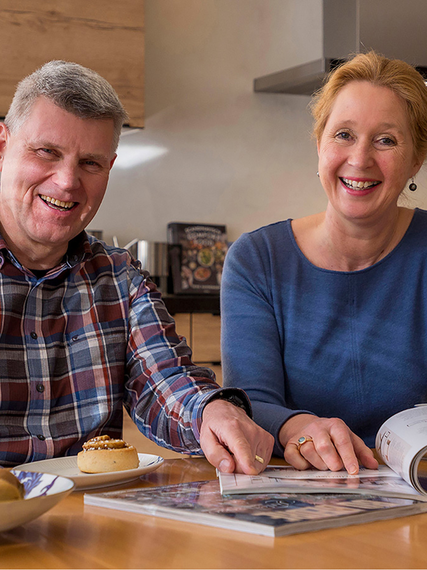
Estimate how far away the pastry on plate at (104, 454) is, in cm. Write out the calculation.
Edge pixels: (77, 458), (137, 451)
Physical size ≈ 8.3 cm
Size in the image = √((137 - 77)² + (458 - 451)²) = 60 px
Focal length ≈ 700 px
Distance from the camera = focal length · physical size / size in the image = 700 · 8.3 / 60 = 96.8 cm
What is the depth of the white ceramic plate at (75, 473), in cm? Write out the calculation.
Edge pixels: (12, 471), (162, 464)
Physical size ≈ 20.8 cm
Size in the image = √((162 - 12)² + (471 - 464)²) = 150 px
Distance from the camera = focal length · physical size / size in the image = 700 · 20.8 / 150 = 97.1 cm
